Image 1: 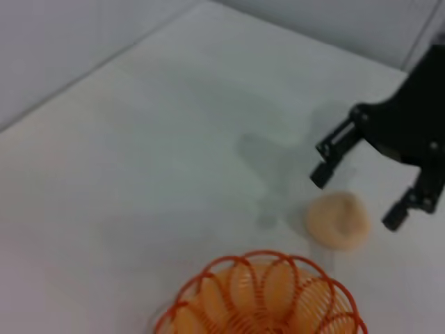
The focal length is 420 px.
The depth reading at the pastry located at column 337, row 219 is 0.415 m.
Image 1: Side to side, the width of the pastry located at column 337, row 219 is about 0.065 m.
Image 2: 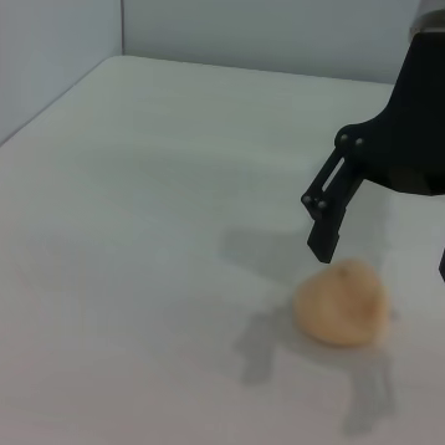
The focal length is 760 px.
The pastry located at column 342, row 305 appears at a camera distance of 0.496 m.
